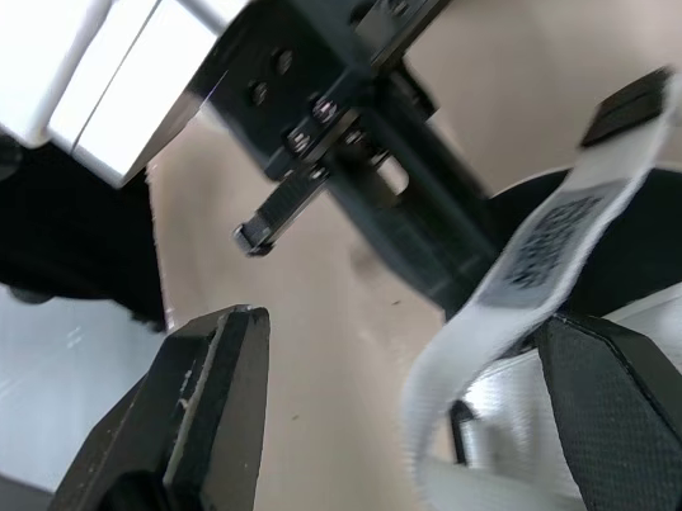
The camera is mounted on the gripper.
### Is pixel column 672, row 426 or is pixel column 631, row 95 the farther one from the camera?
pixel column 631, row 95

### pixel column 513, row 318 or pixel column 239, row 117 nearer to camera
pixel column 513, row 318

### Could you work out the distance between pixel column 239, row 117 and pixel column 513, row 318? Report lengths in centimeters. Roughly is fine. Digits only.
8

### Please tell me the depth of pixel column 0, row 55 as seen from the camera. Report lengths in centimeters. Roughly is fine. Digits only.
8

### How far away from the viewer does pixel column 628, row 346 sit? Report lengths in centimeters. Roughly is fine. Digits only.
7

